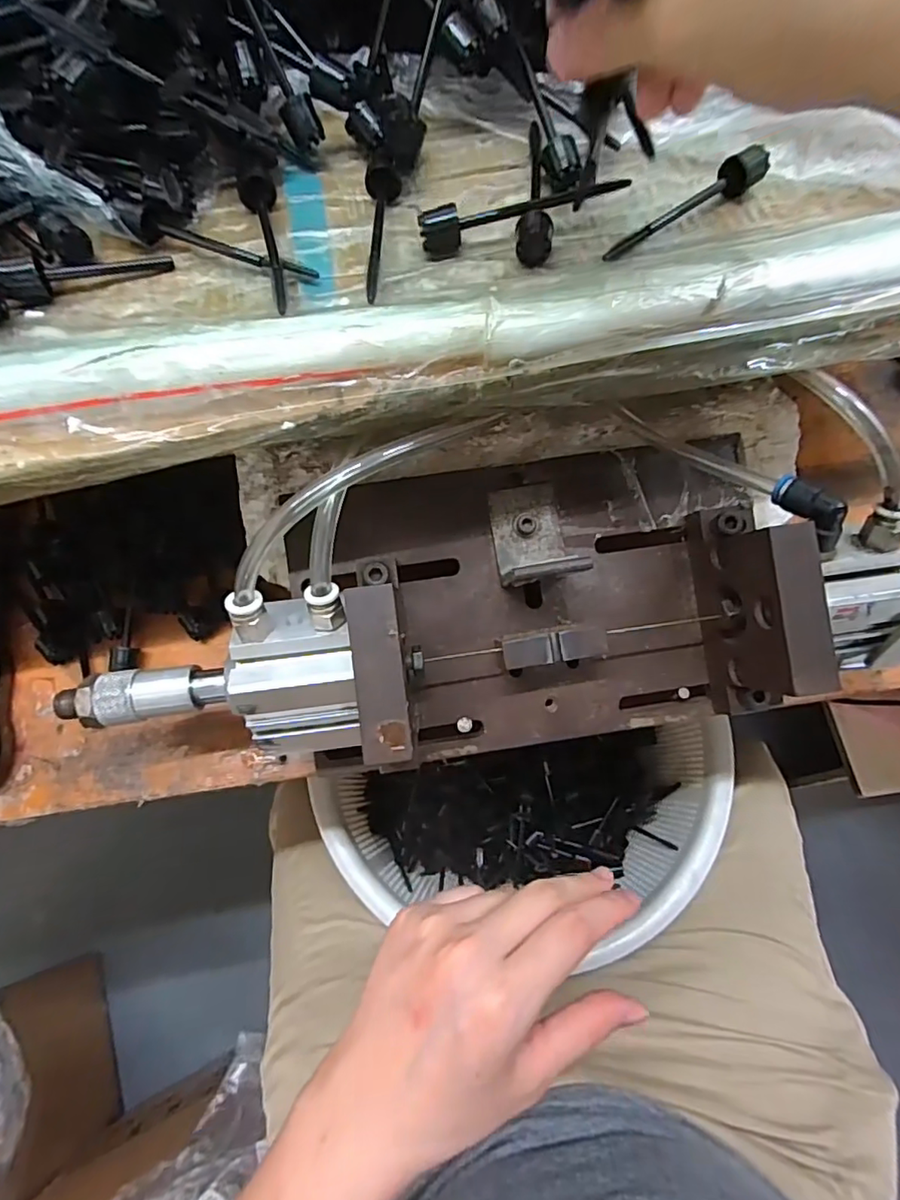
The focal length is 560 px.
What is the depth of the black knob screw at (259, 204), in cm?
22.8
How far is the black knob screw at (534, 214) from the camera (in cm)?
24.1
